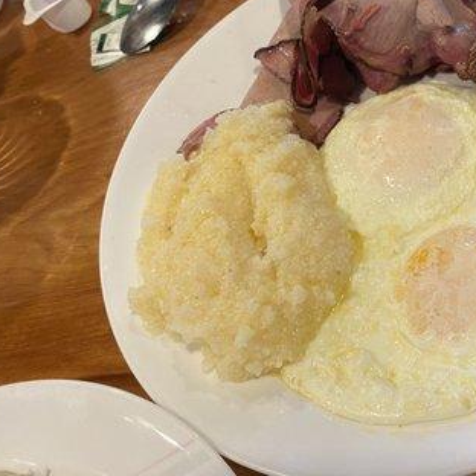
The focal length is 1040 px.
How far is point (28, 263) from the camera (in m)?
0.50
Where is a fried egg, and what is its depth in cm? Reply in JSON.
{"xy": [418, 266], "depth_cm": 42.0}
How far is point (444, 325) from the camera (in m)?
0.41
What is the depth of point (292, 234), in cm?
41.9
